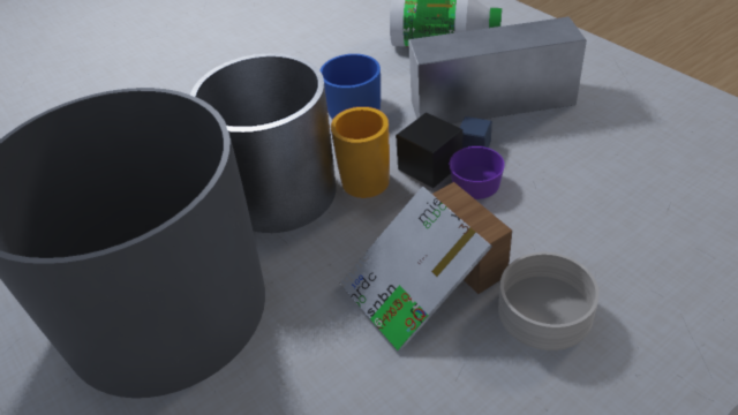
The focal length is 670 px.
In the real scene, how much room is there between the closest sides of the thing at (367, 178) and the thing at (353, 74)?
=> 2.4 in
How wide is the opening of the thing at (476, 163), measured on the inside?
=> 1.8 in
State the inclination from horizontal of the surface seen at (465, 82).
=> 90 deg
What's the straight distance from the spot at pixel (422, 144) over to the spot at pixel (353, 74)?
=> 6.3 in
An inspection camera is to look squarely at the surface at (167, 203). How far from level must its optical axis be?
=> 3 deg
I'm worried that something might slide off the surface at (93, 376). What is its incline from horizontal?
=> 87 deg
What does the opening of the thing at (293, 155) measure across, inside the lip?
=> 3.9 in
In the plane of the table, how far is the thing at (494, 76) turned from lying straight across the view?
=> 8 deg
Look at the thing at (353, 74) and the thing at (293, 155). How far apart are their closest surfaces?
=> 2.2 in
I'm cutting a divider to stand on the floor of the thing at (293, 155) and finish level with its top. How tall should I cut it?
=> 4.2 in
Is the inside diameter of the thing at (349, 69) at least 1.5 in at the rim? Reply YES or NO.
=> YES
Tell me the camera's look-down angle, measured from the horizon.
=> 44 deg
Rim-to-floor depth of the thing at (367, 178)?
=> 2.3 in
